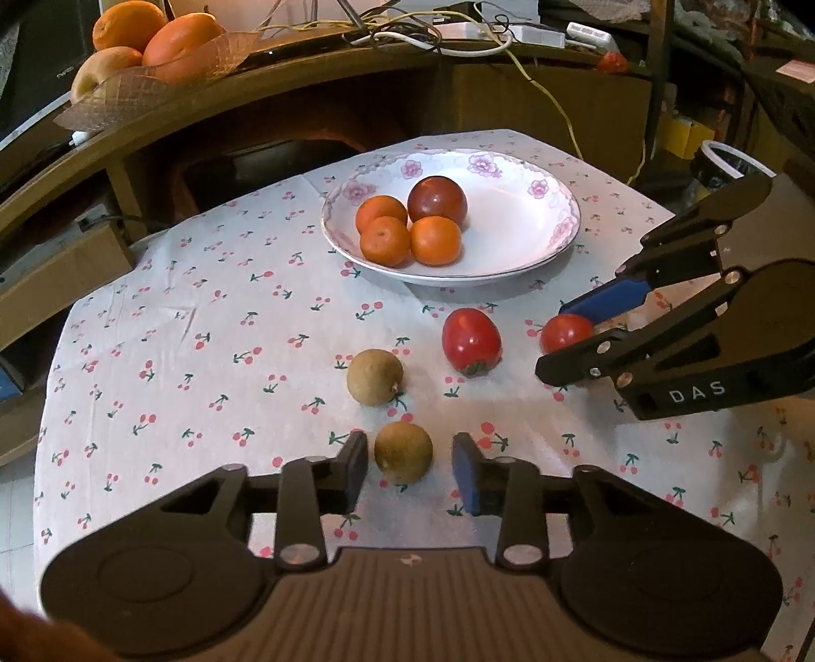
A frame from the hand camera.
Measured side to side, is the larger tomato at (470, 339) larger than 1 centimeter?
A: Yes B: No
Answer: A
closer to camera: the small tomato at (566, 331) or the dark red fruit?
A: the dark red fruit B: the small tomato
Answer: B
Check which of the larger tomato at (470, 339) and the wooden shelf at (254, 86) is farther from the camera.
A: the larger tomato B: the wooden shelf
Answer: B
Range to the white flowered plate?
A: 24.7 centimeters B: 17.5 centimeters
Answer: A
